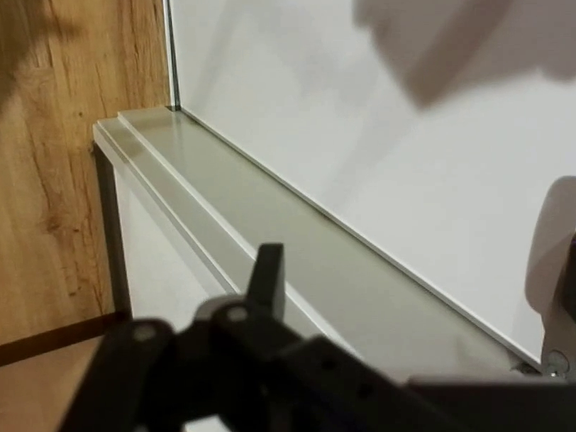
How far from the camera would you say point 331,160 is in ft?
2.071

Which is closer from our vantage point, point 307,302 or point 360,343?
point 360,343

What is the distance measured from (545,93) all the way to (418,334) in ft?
0.745

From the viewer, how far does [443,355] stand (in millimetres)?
436

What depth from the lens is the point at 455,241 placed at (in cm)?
47.5

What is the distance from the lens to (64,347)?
3.679 feet

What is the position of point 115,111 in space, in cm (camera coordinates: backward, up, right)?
(-108.4, 21.4, -34.8)

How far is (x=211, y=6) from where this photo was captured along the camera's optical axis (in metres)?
0.839

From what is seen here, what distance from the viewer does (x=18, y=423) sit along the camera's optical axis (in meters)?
0.945

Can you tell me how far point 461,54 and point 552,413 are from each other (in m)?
0.384

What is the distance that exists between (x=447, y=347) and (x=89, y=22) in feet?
2.923

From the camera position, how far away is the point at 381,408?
80 millimetres

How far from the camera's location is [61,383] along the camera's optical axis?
40.47 inches

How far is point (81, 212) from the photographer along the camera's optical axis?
3.737ft

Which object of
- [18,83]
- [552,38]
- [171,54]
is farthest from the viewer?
[171,54]

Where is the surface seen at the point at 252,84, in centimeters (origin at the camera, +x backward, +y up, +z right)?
(-77.1, 19.5, -5.2)

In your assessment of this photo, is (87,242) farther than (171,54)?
Yes

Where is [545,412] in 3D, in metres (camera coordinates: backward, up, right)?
(-0.086, -0.033, 0.043)

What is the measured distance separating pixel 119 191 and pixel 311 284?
599 mm

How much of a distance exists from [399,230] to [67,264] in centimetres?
86.7

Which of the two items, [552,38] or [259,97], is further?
[259,97]

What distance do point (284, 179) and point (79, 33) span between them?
540 mm

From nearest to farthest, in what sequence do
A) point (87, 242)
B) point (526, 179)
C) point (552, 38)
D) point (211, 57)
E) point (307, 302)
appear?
1. point (552, 38)
2. point (526, 179)
3. point (307, 302)
4. point (211, 57)
5. point (87, 242)
